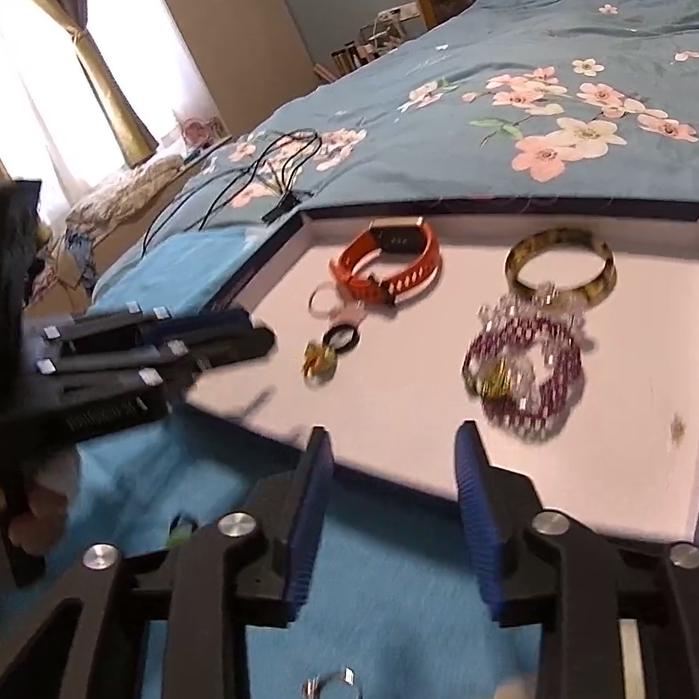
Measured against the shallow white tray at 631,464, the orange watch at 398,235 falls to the left in the image.
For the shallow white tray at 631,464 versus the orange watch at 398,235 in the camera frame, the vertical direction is down.
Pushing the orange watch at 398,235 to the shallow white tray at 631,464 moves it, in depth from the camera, closer
